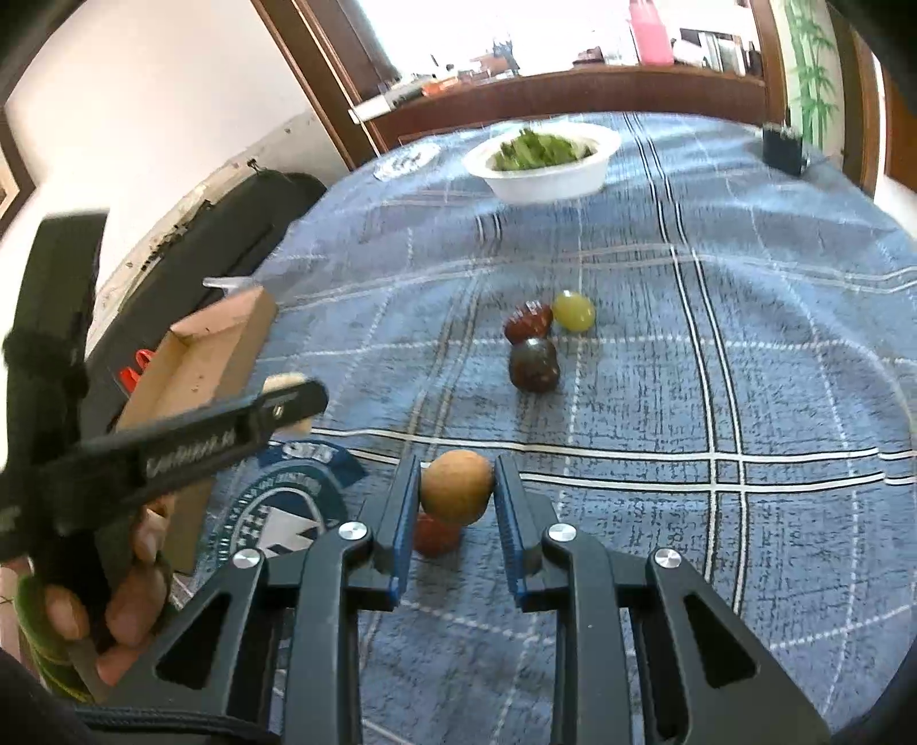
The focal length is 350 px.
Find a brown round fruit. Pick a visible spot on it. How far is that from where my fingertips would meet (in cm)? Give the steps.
Where the fingertips would meet: at (457, 475), depth ≈ 12.9 cm
Brown round fruit: at (457, 485), depth ≈ 10.7 cm
Ahead = object depth − fingertip depth = 10.7 − 12.9 = -2.2 cm
Right of the fingertips ≈ 0.0 cm
Down from the fingertips ≈ -0.3 cm
Straight-line distance = √(ahead² + right² + down²) = √((-2.2)² + 0.0² + (-0.3)²) = 2.2 cm
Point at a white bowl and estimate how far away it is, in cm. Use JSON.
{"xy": [584, 177], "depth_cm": 24.2}
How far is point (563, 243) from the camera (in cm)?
24.6
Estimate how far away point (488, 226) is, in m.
0.293
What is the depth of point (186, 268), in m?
0.897
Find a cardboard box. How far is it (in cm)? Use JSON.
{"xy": [202, 363], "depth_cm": 34.1}
